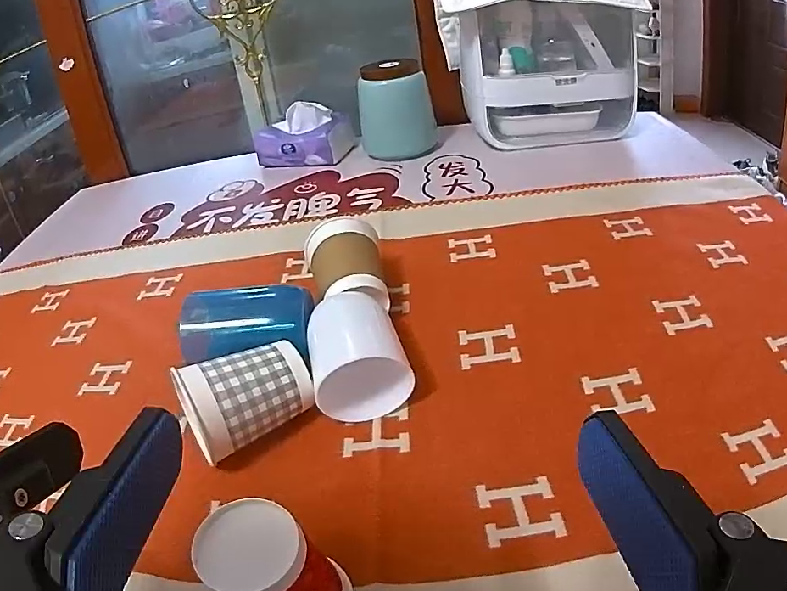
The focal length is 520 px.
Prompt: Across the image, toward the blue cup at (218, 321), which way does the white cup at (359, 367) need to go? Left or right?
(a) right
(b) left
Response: (b)

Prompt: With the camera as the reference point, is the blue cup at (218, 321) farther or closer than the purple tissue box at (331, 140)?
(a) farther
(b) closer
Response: (b)

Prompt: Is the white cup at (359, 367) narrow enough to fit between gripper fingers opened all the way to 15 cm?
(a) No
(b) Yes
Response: (b)

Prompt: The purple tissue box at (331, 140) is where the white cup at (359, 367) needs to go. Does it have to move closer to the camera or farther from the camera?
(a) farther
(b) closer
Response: (a)

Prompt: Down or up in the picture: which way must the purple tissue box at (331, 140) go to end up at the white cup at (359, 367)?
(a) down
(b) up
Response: (a)

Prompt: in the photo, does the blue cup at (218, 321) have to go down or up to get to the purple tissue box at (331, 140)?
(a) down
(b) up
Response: (b)

